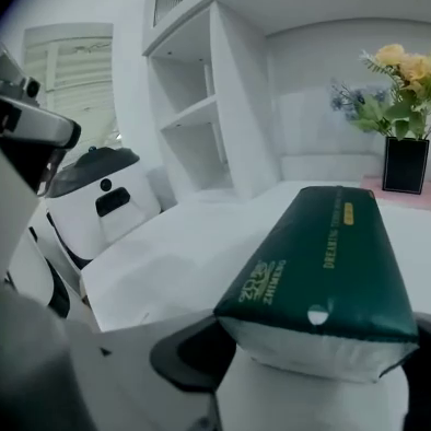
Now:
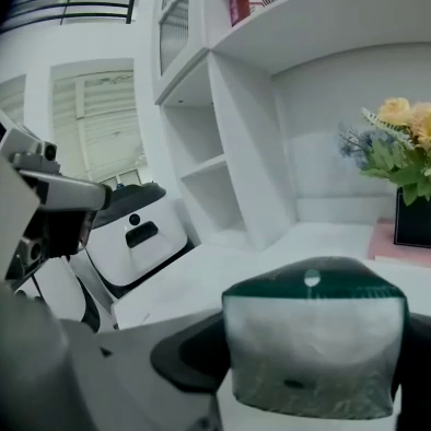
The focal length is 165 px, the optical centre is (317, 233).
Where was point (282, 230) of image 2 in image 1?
[267, 185]
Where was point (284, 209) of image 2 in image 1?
[270, 165]
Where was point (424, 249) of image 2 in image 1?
[412, 195]
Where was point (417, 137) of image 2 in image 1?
[408, 80]
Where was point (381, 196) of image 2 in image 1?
[367, 154]
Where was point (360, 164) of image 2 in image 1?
[349, 117]
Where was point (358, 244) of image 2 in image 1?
hidden
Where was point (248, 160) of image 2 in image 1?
[239, 106]
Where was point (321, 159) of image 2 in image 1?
[309, 116]
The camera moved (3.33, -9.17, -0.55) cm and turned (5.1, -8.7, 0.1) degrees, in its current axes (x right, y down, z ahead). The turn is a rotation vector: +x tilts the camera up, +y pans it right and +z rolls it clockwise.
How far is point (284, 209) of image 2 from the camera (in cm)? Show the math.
Match in image 1: (270, 165)
Lens distortion: too large to triangulate
Estimated depth ≈ 52.7 cm
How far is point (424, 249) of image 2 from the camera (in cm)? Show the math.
Match in image 1: (412, 195)
Lens distortion: too large to triangulate
Estimated depth ≈ 31.5 cm
